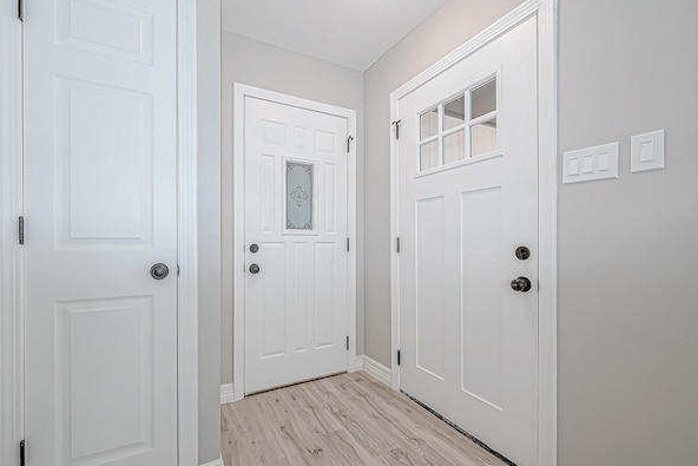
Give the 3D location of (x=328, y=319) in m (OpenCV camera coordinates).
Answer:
(-0.17, 0.67, 2.49)

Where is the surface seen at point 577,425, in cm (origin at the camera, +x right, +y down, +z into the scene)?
(89, 75, 129)

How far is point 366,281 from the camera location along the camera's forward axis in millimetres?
2634

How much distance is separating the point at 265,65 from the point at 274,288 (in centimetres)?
160

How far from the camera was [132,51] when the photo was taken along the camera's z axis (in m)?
1.21

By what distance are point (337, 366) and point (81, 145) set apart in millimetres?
2142

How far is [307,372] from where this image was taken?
7.85 feet

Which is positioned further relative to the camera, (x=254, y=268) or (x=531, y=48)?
(x=254, y=268)

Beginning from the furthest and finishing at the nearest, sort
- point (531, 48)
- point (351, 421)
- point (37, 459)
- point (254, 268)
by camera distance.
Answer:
point (254, 268) > point (351, 421) > point (531, 48) > point (37, 459)

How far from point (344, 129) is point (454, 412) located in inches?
82.1

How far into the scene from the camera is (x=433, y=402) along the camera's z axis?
6.47ft

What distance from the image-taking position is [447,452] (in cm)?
160

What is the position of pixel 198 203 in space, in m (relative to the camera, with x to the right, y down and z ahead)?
(-0.64, -0.13, 1.33)

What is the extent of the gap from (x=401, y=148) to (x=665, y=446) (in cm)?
185

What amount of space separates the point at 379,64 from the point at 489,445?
2.56 metres

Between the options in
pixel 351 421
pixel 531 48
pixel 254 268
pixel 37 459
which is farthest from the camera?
pixel 254 268

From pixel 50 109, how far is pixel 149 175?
0.36 m

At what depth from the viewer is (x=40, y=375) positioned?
42.5 inches

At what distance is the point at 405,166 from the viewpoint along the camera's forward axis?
220cm

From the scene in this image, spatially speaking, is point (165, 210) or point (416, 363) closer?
point (165, 210)

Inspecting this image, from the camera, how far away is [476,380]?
171 cm

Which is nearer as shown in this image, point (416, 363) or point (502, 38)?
point (502, 38)

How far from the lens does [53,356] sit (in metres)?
1.10
